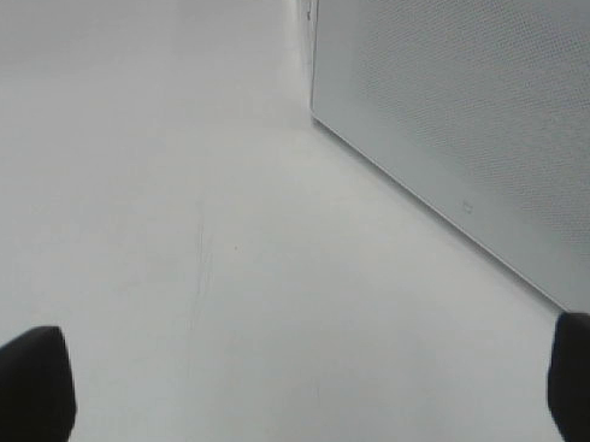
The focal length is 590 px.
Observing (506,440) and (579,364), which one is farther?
(506,440)

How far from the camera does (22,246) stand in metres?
0.45

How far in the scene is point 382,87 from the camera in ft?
1.47

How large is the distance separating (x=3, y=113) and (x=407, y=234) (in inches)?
14.80

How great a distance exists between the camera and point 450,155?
0.42m

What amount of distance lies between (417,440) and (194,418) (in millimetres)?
137

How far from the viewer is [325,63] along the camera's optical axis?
48.7 cm

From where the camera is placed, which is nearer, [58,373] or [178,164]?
[58,373]

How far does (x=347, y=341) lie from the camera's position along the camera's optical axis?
0.41 m

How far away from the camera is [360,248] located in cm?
45.6

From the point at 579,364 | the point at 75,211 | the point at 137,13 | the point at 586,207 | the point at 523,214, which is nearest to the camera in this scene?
the point at 579,364

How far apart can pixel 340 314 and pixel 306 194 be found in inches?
4.59

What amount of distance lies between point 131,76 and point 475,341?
403 mm

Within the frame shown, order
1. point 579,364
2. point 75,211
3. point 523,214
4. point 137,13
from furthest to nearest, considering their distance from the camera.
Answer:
point 137,13, point 75,211, point 523,214, point 579,364

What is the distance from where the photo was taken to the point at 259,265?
445 mm

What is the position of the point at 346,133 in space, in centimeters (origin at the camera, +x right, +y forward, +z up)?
(4.5, 51.5, 7.7)

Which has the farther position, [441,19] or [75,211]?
[75,211]

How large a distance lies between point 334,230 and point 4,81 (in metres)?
0.35

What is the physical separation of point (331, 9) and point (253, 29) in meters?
0.21

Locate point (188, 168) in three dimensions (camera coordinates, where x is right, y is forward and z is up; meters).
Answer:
(-0.090, 0.509, 0.045)

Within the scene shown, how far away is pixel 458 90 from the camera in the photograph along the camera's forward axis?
0.39 meters

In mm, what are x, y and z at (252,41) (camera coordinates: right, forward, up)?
(-45, 628, 189)

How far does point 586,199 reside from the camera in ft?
1.15
